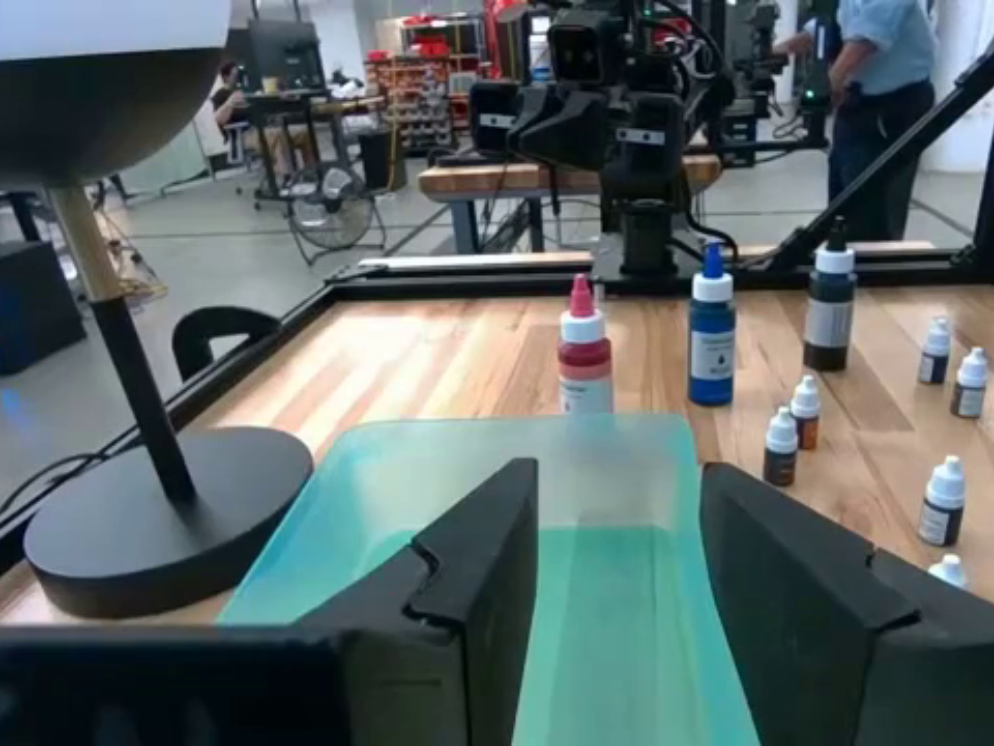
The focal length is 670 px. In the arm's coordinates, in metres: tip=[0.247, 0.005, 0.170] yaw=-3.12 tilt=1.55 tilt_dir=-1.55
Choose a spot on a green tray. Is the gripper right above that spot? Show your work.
Green tray: pixel (607, 591)
Going straight down, the gripper lands: below the picture
Error right in the picture ≈ -0.001 m
Error up in the picture ≈ 0.180 m
Picture right, in the arm's axes = (cos(yaw), sin(yaw)) = (cos(-3.12), sin(-3.12)) = (-1.000, -0.022)
Picture up, in the arm's axes = (-sin(yaw), cos(yaw)) = (0.022, -1.000)
Move = error right × picture right + error up × picture up = -0.001 × (-1.000, -0.022) + 0.180 × (0.022, -1.000) = (0.005, -0.180) m
New position = tip + move = (0.247, 0.005) + (0.005, -0.180) = (0.252, -0.175) m
Length of the move = √(0.005² + (-0.180)²) = 0.180 m
Lined up (within 0.02 m)? 0.180 ≥ 0.02, so no
